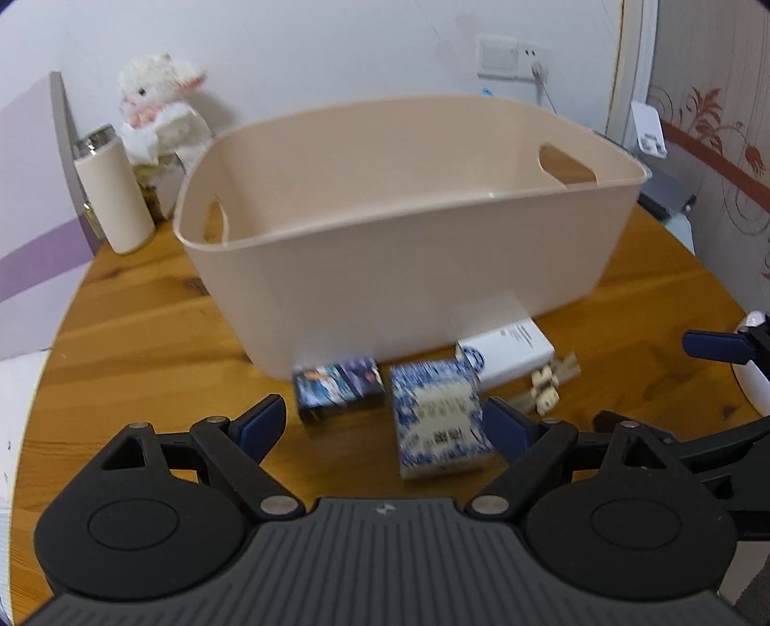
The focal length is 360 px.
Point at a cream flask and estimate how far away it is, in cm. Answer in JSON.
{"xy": [115, 193], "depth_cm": 29.8}
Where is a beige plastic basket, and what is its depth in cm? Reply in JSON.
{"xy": [413, 270], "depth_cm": 16.4}
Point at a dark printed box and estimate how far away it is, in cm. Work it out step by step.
Pixel: (339, 388)
Endpoints: (295, 397), (381, 378)
Span in the image = √((381 − 295)² + (397 − 378)²) = 88 px
True span ≈ 5.0 cm
Depth = focal length × true span / span in the image = 360 × 5.0 / 88 = 20.5 cm
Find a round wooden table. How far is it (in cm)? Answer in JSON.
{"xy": [134, 347], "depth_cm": 24.7}
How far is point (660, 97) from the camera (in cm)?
54.4
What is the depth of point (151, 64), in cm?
34.4
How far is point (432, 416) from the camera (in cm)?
18.0
